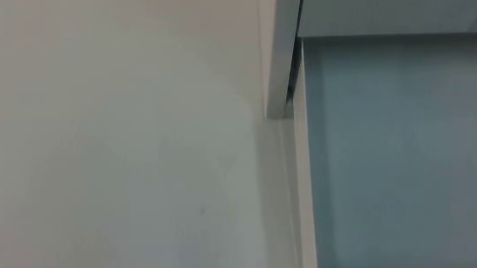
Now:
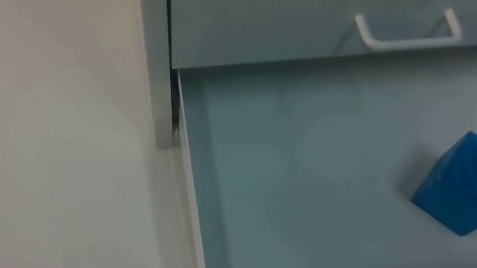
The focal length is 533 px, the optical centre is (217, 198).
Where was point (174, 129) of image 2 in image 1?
[288, 99]
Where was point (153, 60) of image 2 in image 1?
[280, 27]
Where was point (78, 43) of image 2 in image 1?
[197, 9]
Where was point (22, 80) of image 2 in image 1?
[142, 43]
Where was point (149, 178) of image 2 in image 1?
[258, 147]
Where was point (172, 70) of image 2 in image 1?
[296, 38]
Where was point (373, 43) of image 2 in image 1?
out of view
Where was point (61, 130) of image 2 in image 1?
[176, 94]
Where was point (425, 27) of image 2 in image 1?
out of view
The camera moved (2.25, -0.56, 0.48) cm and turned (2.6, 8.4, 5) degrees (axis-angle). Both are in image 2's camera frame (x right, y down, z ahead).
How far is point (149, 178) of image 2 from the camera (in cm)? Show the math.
Same point in image 1: (258, 147)
Lens distortion: small
With the camera's turn undone = (258, 147) rotated by (-2.6, -8.4, -5) degrees = (176, 171)
Shift in x = 176 − 149 = 27 px
Pixels from centre = 176 − 217 = -41 px
Depth = (focal length × move right − pixels from centre × move ahead) / shift = (533 × 2.25 − (-41) × 0.48) / 27 = (1199.25 − (-19.68)) / 27 = 1218.93 / 27 = 45.1 cm
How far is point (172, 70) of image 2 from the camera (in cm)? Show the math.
Same point in image 1: (296, 38)
Lens distortion: small
With the camera's turn undone = (296, 38) rotated by (-2.6, -8.4, -5) degrees = (204, 63)
Shift in x = 204 − 172 = 32 px
Pixels from centre = 204 − 217 = -13 px
Depth = (focal length × move right − pixels from centre × move ahead) / shift = (533 × 2.25 − (-13) × 0.48) / 32 = (1199.25 − (-6.24)) / 32 = 1205.49 / 32 = 37.7 cm
